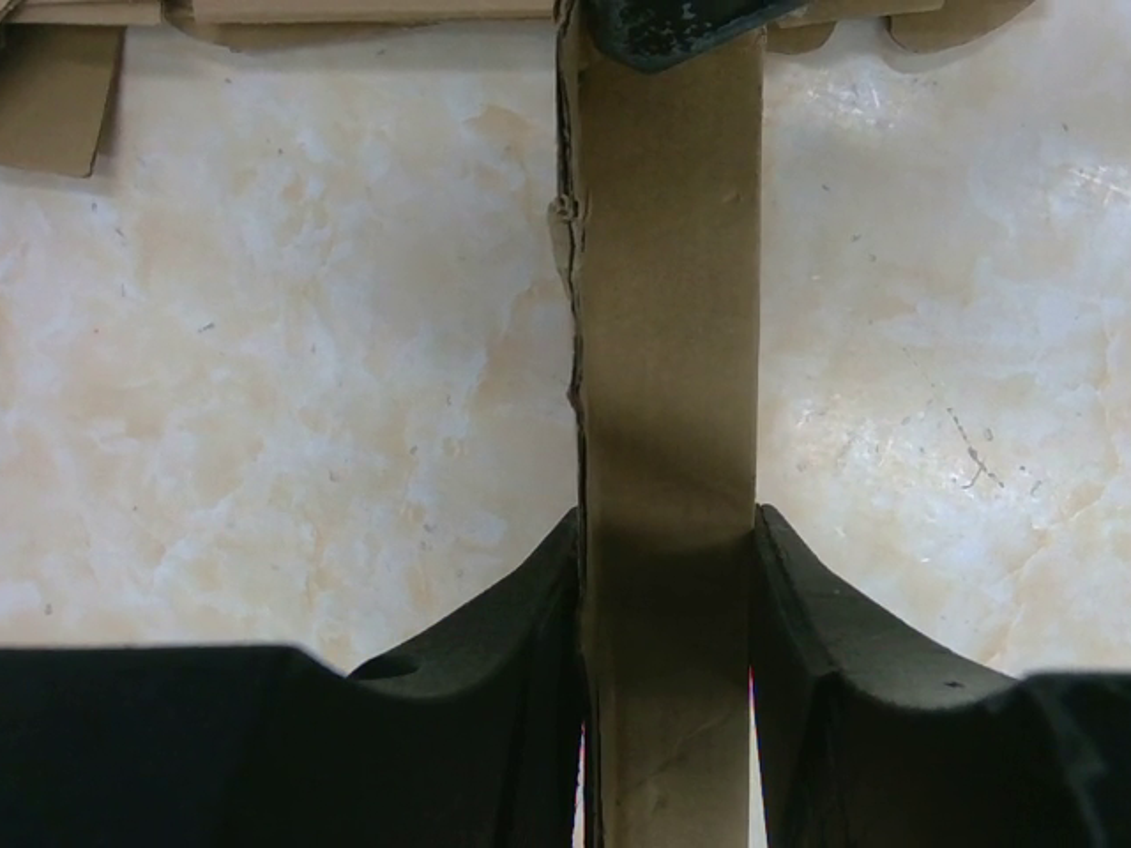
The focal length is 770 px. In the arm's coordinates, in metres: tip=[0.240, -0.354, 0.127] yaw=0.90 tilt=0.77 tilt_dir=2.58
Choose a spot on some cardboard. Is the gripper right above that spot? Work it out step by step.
Cardboard: at (660, 131)
Where the gripper would land: (675, 523)
Gap right in the image ≈ 0.000 m
Gap up in the image ≈ 0.068 m
Image right, in the arm's axes = (cos(yaw), sin(yaw)) = (cos(0.90), sin(0.90)) = (0.622, 0.783)
Image up, in the arm's axes = (-sin(yaw), cos(yaw)) = (-0.783, 0.622)
Move = gap right × image right + gap up × image up = 0.000 × (0.622, 0.783) + 0.068 × (-0.783, 0.622) = (-0.053, 0.042) m
New position = tip + move = (0.240, -0.354) + (-0.053, 0.042) = (0.187, -0.312) m
Distance to move = √((-0.053)² + 0.042²) = 0.068 m
Lined up (within 0.02 m)? 0.068 ≥ 0.02, so no
